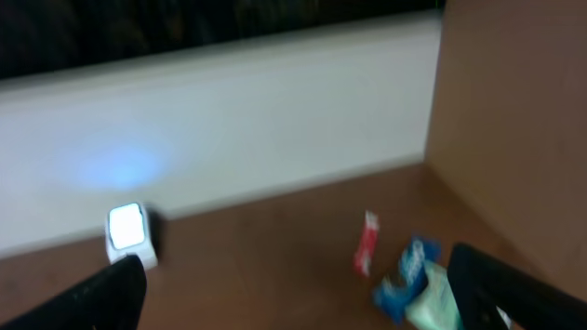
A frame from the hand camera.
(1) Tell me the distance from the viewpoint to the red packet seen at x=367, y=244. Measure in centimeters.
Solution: around 67 cm
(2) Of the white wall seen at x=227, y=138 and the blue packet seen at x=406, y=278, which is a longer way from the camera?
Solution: the white wall
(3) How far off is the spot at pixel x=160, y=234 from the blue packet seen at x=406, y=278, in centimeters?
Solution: around 57 cm
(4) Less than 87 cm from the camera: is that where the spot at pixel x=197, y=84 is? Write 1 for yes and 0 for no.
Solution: 1
